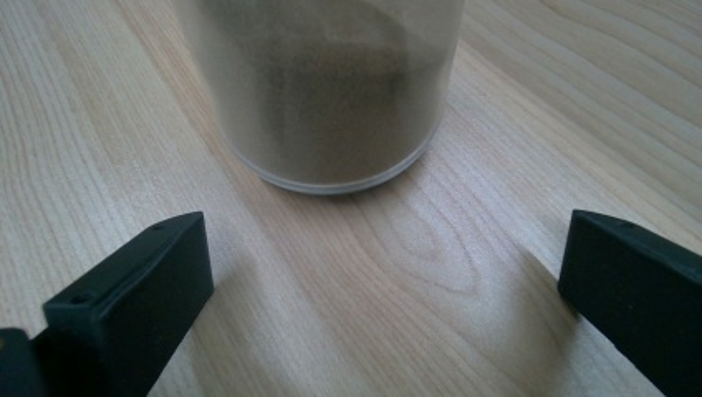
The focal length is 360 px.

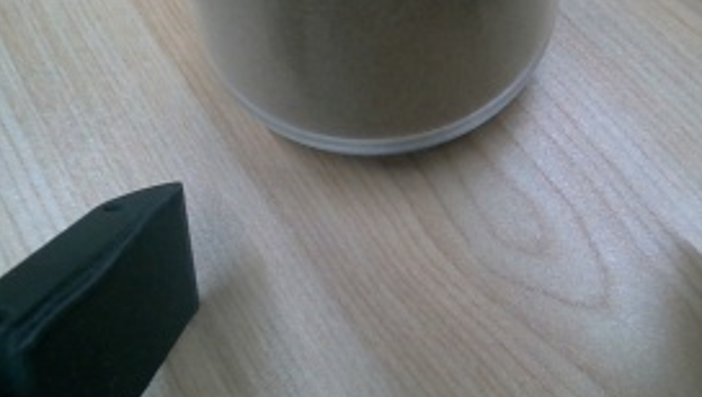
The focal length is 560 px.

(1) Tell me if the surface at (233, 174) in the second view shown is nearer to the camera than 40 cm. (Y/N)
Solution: Y
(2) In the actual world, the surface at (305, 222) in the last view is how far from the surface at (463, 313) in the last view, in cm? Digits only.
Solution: 4
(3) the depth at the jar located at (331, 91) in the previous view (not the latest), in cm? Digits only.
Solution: 10
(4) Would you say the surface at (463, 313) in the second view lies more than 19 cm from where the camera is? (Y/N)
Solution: N
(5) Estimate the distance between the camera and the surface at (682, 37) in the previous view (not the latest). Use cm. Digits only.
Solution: 18
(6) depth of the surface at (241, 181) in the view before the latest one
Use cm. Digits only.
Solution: 15
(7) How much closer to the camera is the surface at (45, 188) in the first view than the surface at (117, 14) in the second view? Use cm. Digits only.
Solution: 3
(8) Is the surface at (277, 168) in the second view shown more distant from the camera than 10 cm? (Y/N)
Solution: Y
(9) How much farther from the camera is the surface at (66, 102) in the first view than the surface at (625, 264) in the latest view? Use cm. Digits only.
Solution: 5
